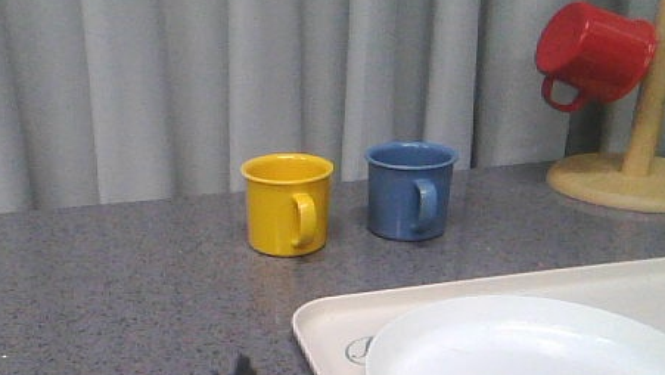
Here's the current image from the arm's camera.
What's the range from the camera to the red mug at (594, 49)? Answer: The distance from the camera to the red mug at (594, 49) is 615 millimetres.
the blue mug at (409, 173), width Answer: The estimated width of the blue mug at (409, 173) is 65 millimetres.
Looking at the picture, what's the actual width of the red mug at (594, 49)? Answer: The width of the red mug at (594, 49) is 91 millimetres.
How much distance separates the camera from the pale wooden mug tree? Answer: The depth of the pale wooden mug tree is 688 millimetres.
How far is the red mug at (594, 49) located from the pale wooden mug tree at (637, 180)? Answer: Taking depth into account, the red mug at (594, 49) and the pale wooden mug tree at (637, 180) are 147 millimetres apart.
